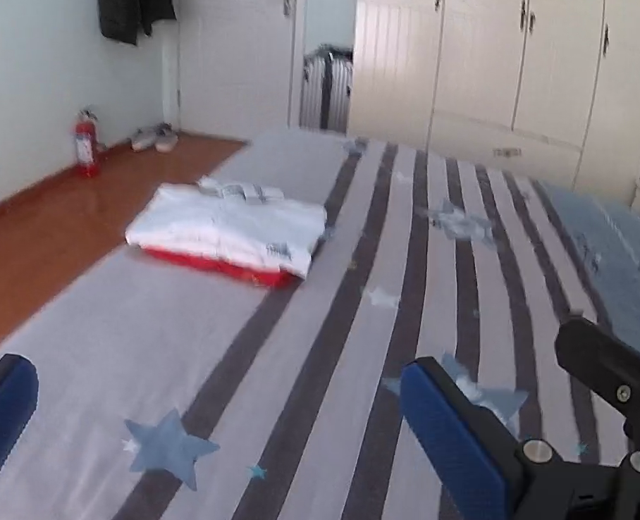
Work out how far the surface at (339, 77) is from the camera's viewpoint. In m, please. -> 2.15 metres
What depth would a depth sensor at the camera report for the surface at (240, 50) (m)? -> 2.60 metres
distance the surface at (240, 50) and the surface at (339, 77)
In m, please. -> 0.88 metres
What distance separates the surface at (392, 370) from the camera (m)? -> 0.58 metres
Tell me the distance between the surface at (0, 170) and the surface at (392, 370). In m, please. -> 1.91 metres
